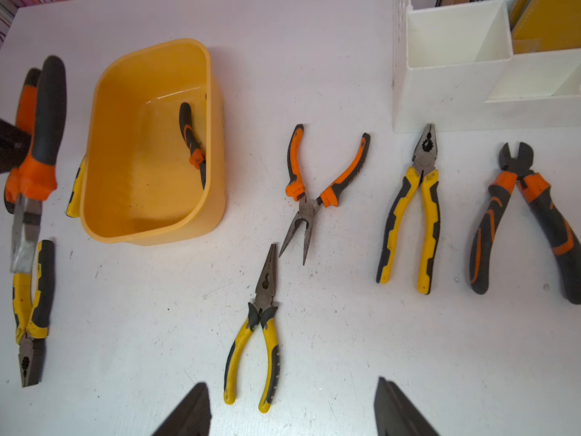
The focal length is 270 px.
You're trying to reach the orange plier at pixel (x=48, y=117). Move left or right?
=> left
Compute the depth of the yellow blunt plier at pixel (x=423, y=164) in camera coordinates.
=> 30.5 centimetres
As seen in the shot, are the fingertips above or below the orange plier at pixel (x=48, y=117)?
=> below
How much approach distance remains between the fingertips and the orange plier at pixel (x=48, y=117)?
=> 16.5 centimetres
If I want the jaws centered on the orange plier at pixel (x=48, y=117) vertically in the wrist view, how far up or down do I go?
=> 7.4 centimetres up
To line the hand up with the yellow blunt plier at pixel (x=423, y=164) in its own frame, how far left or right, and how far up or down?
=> 13.6 centimetres right and 2.5 centimetres up
